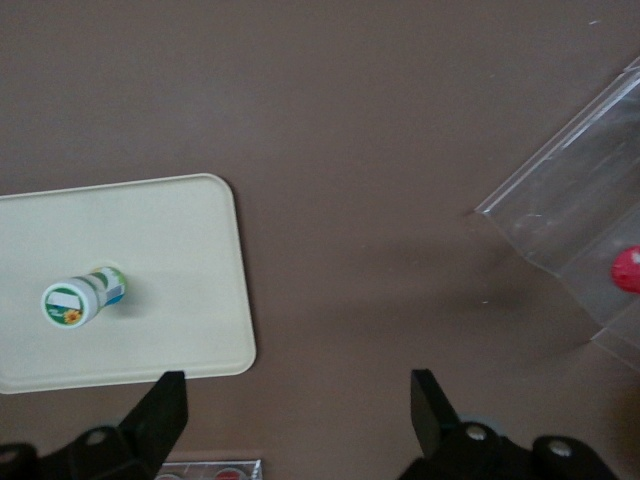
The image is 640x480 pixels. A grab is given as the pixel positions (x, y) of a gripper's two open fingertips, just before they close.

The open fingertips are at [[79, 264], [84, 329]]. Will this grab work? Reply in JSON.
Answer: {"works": true}

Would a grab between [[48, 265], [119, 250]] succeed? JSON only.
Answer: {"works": false, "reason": "misses"}

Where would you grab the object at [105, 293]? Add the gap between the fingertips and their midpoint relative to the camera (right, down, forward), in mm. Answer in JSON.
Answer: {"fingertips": [[65, 269], [98, 325]], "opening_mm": 76, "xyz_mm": [-287, 68, 452]}

